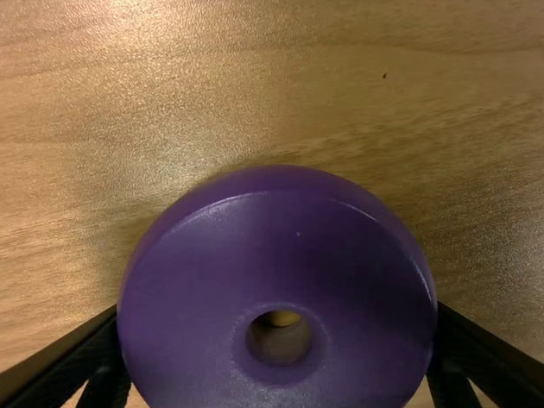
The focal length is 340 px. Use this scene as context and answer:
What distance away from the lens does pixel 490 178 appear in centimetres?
8.7

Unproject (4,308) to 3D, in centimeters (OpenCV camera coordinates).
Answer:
(-7.6, 3.0, 9.6)

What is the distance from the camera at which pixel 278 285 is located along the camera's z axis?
7.2cm

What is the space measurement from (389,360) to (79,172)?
88 mm

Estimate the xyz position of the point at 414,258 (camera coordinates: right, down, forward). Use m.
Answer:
(0.031, 0.012, 0.072)

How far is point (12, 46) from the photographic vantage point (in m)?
0.08

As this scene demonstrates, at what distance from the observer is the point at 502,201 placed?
88 mm

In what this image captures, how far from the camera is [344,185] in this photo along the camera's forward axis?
7.3 cm

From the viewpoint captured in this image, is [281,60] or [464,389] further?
[281,60]

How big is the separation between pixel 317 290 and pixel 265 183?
1.00 inches

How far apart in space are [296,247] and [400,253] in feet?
0.07

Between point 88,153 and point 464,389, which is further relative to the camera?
point 88,153

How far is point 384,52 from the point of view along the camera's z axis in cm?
7.8

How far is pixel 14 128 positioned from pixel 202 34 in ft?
0.17

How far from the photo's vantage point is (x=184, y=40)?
77mm

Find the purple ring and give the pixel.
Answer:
(288, 247)

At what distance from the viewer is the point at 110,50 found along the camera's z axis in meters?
0.08
